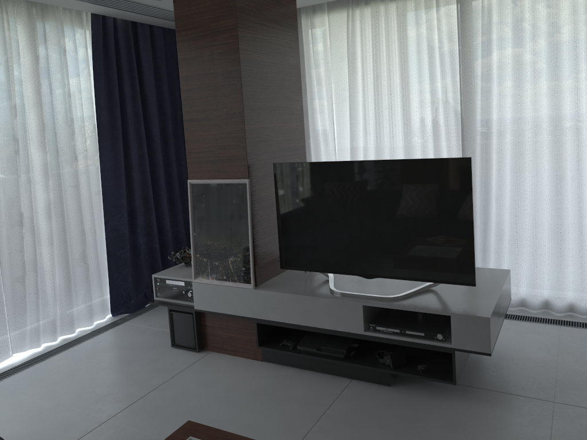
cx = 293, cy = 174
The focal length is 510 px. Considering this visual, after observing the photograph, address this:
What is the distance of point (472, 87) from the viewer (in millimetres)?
3893

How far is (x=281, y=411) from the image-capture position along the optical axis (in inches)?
107

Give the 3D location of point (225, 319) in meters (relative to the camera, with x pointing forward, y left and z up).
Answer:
(3.43, 0.46, -0.98)

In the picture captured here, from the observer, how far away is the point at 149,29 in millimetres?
4722

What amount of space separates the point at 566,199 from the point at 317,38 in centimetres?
241

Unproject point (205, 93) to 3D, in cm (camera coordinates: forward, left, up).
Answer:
(329, 57, 53)

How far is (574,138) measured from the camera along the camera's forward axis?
3598mm

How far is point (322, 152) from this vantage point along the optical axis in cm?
464

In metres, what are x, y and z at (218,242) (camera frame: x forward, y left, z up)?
(3.34, 0.49, -0.44)

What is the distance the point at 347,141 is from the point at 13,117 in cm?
263

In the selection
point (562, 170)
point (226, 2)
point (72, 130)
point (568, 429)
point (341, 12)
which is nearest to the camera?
point (568, 429)

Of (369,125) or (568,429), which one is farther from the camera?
(369,125)

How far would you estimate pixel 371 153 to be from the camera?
174 inches

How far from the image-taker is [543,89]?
12.1 ft

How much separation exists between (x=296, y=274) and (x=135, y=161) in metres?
1.98

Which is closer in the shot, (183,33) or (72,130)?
(183,33)

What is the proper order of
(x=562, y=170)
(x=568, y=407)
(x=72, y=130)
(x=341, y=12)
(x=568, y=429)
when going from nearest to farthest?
(x=568, y=429) → (x=568, y=407) → (x=562, y=170) → (x=72, y=130) → (x=341, y=12)

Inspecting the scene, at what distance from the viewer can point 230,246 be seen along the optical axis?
130 inches

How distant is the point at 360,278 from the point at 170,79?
2.88 m

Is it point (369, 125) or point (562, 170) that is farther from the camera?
point (369, 125)

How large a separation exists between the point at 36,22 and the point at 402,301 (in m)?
3.23

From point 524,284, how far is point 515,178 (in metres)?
0.83

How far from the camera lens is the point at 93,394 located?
119 inches
